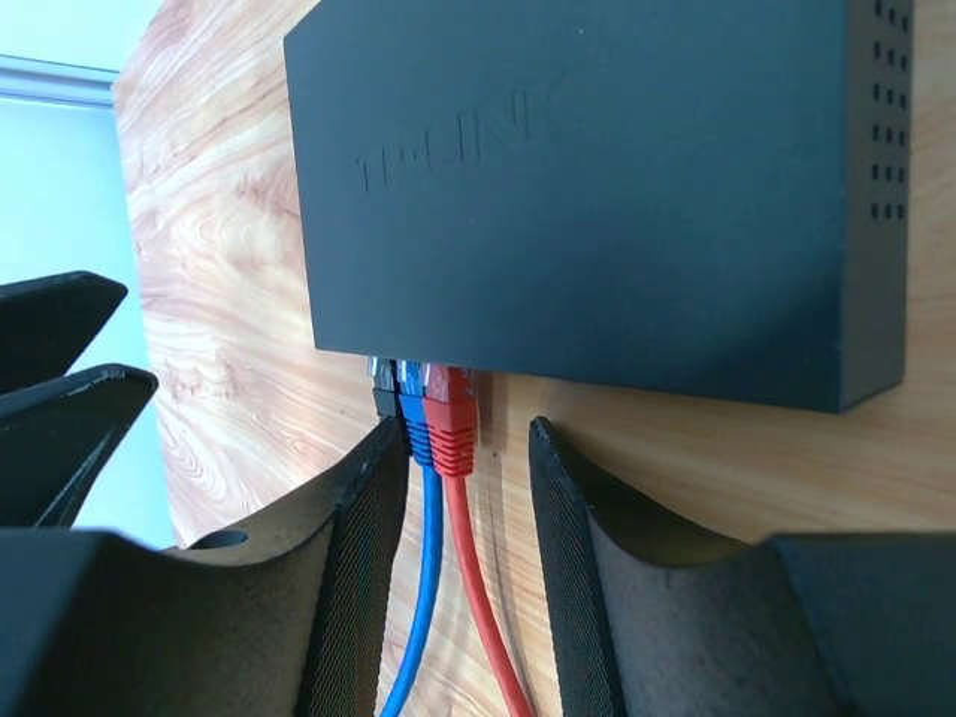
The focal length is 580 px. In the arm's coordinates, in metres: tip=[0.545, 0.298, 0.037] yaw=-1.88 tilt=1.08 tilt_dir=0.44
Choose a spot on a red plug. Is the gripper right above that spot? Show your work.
Red plug: pixel (450, 411)
Where the gripper would land: (512, 424)
Error right in the image: about -0.006 m
Error up in the image: about 0.004 m
Image right, in the arm's axes = (cos(yaw), sin(yaw)) = (cos(-1.88), sin(-1.88)) = (-0.304, -0.953)
Image up, in the arm's axes = (-sin(yaw), cos(yaw)) = (0.953, -0.304)
Move = error right * image right + error up * image up = -0.006 * (-0.304, -0.953) + 0.004 * (0.953, -0.304) = (0.006, 0.005) m
Target = tip + move = (0.545, 0.298) + (0.006, 0.005) = (0.551, 0.303) m
Length of the move = sqrt(0.006^2 + 0.005^2) = 0.008 m
Lined up (within 0.02 m)? 0.008 < 0.02, so yes
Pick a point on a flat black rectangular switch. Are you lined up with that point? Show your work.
Flat black rectangular switch: pixel (598, 181)
Where the gripper would land: (512, 424)
Error right in the image: about 0.050 m
Error up in the image: about 0.057 m
Image right, in the arm's axes = (cos(yaw), sin(yaw)) = (cos(-1.88), sin(-1.88)) = (-0.304, -0.953)
Image up, in the arm's axes = (-sin(yaw), cos(yaw)) = (0.953, -0.304)
Move = error right * image right + error up * image up = 0.050 * (-0.304, -0.953) + 0.057 * (0.953, -0.304) = (0.039, -0.065) m
Target = tip + move = (0.545, 0.298) + (0.039, -0.065) = (0.584, 0.233) m
Length of the move = sqrt(0.039^2 + (-0.065)^2) = 0.076 m
Lined up (within 0.02 m)? 0.076 >= 0.02, so no
